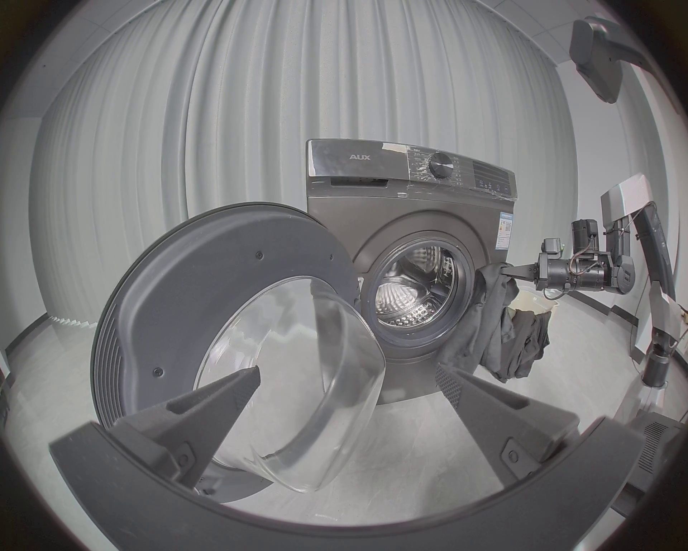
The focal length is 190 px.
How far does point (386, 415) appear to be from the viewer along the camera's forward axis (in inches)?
23.49

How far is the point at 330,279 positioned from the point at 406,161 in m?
0.309

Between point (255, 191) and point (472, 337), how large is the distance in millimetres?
1015

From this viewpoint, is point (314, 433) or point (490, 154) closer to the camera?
point (314, 433)

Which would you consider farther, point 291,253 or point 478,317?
point 478,317

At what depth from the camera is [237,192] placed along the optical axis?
2.625ft

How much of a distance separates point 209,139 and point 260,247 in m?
0.993

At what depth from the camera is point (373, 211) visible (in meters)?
0.393

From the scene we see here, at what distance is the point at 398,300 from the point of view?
76.6 cm

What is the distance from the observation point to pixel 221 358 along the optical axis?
0.472 ft

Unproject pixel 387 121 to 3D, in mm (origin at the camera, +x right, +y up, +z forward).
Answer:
(218, 759, 737)

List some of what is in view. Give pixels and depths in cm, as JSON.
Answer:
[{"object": "open door", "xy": [236, 338], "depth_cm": 15.8}]

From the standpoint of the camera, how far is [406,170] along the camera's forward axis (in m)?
0.361

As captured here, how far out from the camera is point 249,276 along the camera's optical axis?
0.166 meters

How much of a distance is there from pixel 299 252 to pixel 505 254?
61.7 centimetres

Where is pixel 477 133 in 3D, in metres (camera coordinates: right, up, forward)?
(0.827, 0.877, 0.812)

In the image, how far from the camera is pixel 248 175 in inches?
30.80

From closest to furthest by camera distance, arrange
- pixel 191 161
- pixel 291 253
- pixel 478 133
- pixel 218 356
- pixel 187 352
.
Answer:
pixel 187 352 → pixel 218 356 → pixel 291 253 → pixel 191 161 → pixel 478 133
